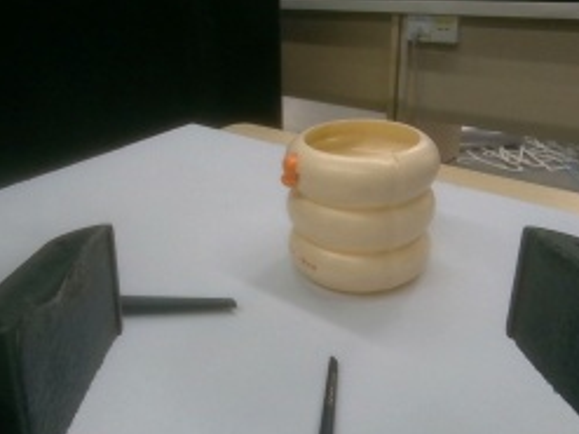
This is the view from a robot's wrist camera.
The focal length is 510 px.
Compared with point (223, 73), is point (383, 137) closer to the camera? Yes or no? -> yes
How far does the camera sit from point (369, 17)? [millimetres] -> 1773
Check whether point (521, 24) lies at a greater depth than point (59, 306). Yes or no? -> yes
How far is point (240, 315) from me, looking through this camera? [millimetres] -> 341
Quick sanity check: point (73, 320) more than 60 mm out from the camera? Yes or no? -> yes
